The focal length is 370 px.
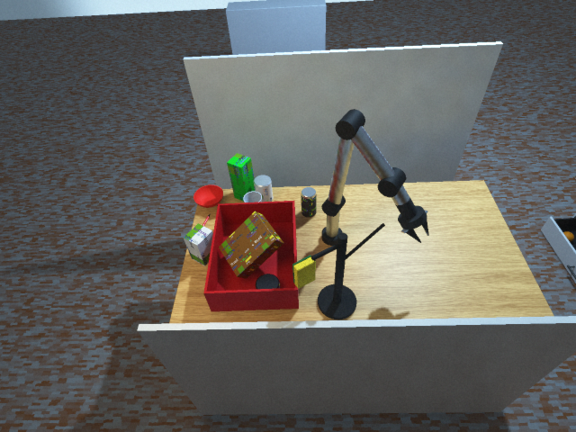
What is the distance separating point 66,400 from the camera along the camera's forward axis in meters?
1.719

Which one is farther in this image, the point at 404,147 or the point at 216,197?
the point at 404,147

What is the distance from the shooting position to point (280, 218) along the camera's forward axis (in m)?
1.517

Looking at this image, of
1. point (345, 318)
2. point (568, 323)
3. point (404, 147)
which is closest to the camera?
point (568, 323)

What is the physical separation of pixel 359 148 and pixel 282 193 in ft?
2.090

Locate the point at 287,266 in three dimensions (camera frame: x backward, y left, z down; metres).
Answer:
(-1.387, 0.002, 0.188)

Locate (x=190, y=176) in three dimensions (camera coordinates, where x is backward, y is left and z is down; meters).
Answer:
(-2.738, 0.714, -0.286)

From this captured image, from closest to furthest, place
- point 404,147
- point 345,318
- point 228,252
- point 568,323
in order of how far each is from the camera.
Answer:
point 568,323, point 345,318, point 228,252, point 404,147

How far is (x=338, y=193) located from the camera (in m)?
1.255

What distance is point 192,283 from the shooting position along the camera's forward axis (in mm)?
1364

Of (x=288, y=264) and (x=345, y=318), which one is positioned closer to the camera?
(x=345, y=318)

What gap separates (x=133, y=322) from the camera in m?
1.967

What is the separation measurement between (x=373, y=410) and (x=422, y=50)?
4.933 ft

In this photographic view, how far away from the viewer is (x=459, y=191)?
63.40 inches

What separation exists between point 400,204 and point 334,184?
0.737ft

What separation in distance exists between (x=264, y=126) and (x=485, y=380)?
1.362m

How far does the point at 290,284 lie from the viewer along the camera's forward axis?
1334 mm

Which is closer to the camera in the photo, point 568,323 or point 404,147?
point 568,323

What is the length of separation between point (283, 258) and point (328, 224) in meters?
0.216

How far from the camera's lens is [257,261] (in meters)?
1.313

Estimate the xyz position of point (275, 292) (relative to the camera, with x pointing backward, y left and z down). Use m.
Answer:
(-1.195, 0.039, 0.246)

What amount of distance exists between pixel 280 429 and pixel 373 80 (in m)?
1.539

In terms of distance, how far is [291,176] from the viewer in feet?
6.565
